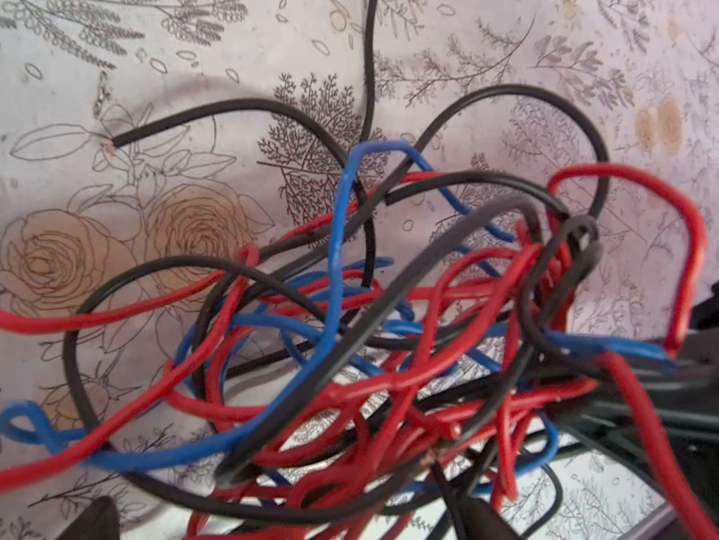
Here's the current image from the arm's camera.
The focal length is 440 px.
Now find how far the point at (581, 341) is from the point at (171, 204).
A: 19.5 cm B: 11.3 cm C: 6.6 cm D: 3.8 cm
B
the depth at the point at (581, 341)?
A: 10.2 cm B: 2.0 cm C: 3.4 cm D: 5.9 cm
A
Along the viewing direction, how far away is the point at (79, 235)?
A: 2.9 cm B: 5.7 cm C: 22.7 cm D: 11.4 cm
D
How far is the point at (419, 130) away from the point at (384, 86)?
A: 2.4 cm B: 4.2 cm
A
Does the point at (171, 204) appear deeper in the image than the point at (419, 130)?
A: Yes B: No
B
